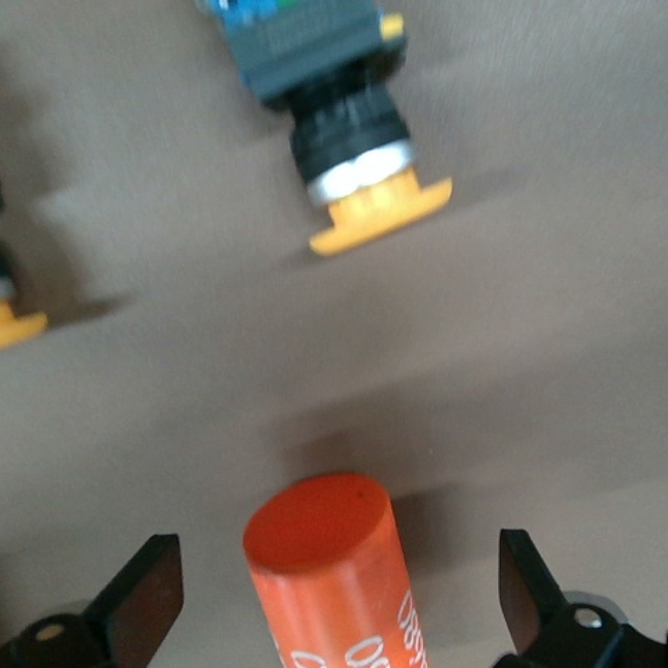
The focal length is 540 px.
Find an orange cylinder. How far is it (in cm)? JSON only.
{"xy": [322, 546], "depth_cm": 14.9}
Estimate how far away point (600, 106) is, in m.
0.144
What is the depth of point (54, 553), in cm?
19.3
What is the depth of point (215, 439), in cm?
17.8
